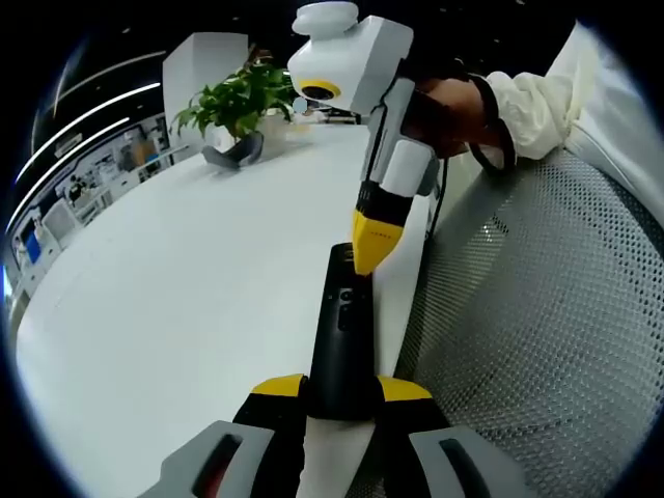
Tell me the distance from the viewpoint to the surface at (324,238). Measure in cm. -> around 24 centimeters
Between the surface at (215,237) and the surface at (436,99), what's closest to the camera? -> the surface at (436,99)
Distance of the surface at (198,138) from the lens (cm)? -> around 188 centimeters
Between the surface at (212,139) and the surface at (259,350), which is nearer the lens? -> the surface at (259,350)
Camera-to-surface at (333,225) range (cm)? -> around 26 centimeters
How far is the surface at (198,138) away from the surface at (333,225) (cm)? -> around 282 centimeters
Determine the distance from the surface at (215,237) to the surface at (436,99). Measure in cm. -> around 28 centimeters
